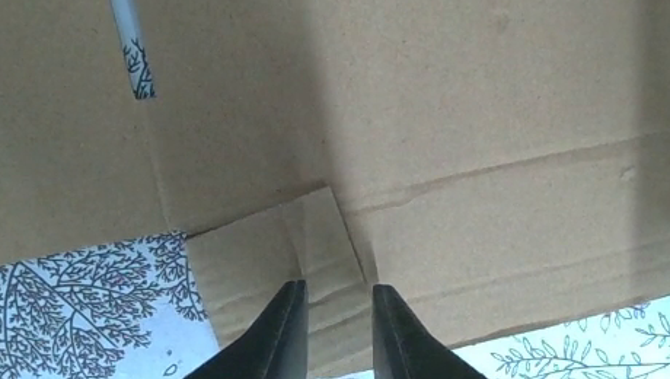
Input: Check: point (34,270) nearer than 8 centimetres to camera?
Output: No.
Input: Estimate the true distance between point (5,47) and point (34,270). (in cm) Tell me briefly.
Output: Around 4.9 centimetres, point to point.
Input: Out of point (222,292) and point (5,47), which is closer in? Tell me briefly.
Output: Point (5,47), it seems.
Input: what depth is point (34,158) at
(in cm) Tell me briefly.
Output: 13.3 centimetres or so.
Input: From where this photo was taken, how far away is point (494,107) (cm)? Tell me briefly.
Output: 14.7 centimetres from the camera.
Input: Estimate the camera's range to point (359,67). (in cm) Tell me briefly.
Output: The camera is 13.9 centimetres from point (359,67).
